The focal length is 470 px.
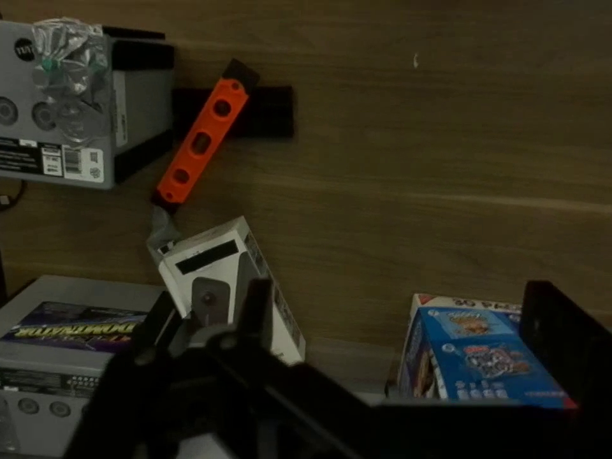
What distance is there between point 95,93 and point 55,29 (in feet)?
0.188

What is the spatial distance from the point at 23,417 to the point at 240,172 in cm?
39.8

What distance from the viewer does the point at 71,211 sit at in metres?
0.690

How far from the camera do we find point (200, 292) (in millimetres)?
654

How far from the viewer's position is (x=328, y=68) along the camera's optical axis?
0.603 metres

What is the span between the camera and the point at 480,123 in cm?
61.5

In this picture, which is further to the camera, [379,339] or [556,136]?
[379,339]

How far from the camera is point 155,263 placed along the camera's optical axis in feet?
2.324

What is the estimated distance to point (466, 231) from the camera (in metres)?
0.665

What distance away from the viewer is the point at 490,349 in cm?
58.4

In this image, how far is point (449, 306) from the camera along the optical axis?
0.681 metres

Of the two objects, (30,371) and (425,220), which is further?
(425,220)

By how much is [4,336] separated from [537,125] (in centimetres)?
72.3

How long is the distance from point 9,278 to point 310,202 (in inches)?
19.08

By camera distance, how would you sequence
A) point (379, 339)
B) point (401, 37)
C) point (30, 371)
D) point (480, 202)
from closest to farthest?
point (30, 371) < point (401, 37) < point (480, 202) < point (379, 339)

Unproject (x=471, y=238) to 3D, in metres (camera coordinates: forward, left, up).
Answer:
(0.669, -0.237, -0.012)

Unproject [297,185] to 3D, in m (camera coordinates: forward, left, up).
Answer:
(0.658, 0.012, 0.062)

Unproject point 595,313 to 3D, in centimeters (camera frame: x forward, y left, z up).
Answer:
(69.8, -43.4, -12.6)

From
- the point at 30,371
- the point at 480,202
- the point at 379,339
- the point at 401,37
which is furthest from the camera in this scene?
the point at 379,339

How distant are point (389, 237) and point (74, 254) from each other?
473 millimetres

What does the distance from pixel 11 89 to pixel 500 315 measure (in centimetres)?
64.2

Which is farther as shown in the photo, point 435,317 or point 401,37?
point 435,317

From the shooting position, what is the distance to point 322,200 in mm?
663
